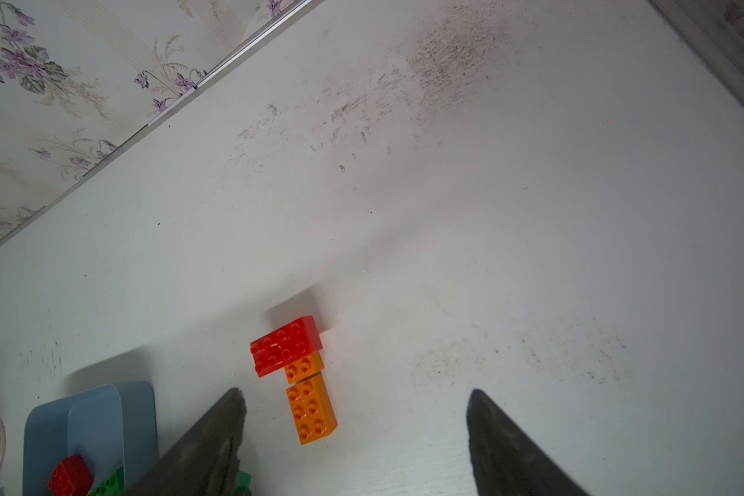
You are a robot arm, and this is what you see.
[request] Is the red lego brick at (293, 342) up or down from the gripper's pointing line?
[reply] down
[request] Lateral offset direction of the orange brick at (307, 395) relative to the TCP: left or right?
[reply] left
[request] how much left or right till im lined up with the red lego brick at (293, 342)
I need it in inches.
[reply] left by 2.1 inches
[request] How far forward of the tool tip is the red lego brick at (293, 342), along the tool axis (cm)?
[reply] approx. 12.8 centimetres
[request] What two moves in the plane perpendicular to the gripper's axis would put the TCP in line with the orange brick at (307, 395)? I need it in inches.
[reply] left by 1.6 inches and down by 5.7 inches
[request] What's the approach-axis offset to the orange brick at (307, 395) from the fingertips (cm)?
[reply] approx. 11.1 centimetres
